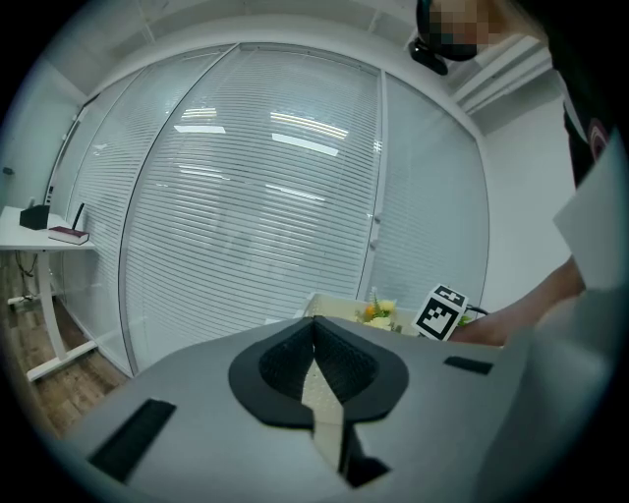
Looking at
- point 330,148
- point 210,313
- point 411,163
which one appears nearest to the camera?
point 210,313

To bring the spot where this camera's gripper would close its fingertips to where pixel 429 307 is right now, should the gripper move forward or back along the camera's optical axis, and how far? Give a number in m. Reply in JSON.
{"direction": "forward", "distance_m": 0.080}

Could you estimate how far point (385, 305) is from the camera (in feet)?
1.130

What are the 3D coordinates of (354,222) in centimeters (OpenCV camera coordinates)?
(14.8, -10.2, 53.8)

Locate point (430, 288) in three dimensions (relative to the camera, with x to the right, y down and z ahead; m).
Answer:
(0.564, 0.188, 0.599)

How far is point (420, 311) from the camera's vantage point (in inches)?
7.87

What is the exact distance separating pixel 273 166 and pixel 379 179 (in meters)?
0.415

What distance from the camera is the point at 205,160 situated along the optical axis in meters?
0.440

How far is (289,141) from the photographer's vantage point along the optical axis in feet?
1.625

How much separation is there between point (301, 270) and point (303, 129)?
564 millimetres

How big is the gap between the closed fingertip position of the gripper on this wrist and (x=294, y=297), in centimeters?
41.3

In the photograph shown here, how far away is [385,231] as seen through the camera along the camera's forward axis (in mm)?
561

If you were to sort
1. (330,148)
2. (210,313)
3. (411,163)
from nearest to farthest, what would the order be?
1. (210,313)
2. (330,148)
3. (411,163)

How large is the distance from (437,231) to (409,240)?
211 millimetres

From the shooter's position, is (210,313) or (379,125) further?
(379,125)

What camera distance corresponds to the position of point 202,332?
0.438 m

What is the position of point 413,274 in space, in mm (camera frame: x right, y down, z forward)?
(436, 111, 582)

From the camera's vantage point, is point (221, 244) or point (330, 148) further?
point (330, 148)

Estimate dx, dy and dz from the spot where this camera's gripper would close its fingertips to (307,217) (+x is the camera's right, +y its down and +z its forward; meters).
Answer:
(-0.034, -0.166, 0.400)

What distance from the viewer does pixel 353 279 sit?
0.535 metres

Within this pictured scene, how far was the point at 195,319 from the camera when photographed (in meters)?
0.435

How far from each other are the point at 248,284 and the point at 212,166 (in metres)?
0.458

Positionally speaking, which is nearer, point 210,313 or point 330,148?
point 210,313

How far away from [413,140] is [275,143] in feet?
2.351

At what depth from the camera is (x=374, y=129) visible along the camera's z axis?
1.834 ft

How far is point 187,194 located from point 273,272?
0.443 m

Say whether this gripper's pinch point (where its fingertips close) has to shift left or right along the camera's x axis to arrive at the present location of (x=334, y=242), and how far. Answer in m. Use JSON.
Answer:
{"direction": "right", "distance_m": 0.063}
